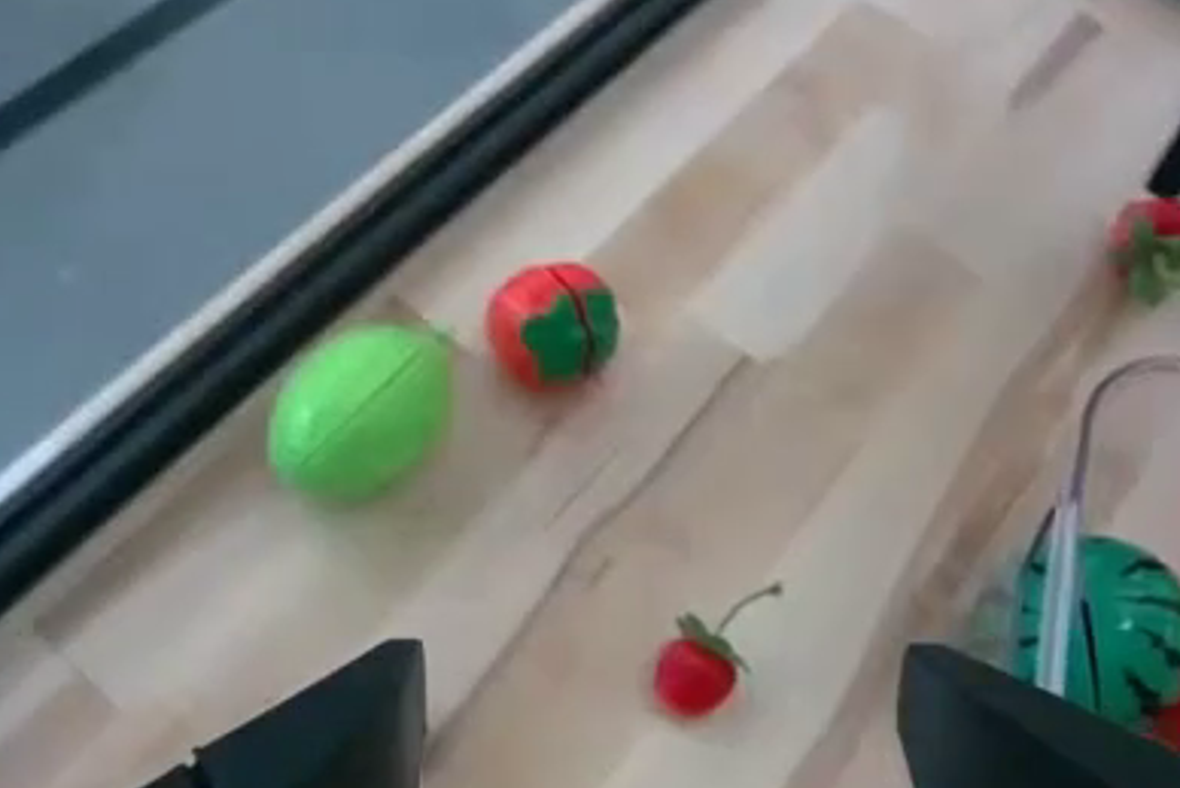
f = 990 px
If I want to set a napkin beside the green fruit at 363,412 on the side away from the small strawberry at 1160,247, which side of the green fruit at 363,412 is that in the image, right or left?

left

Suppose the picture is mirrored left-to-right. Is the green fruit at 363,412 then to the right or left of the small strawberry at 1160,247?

right

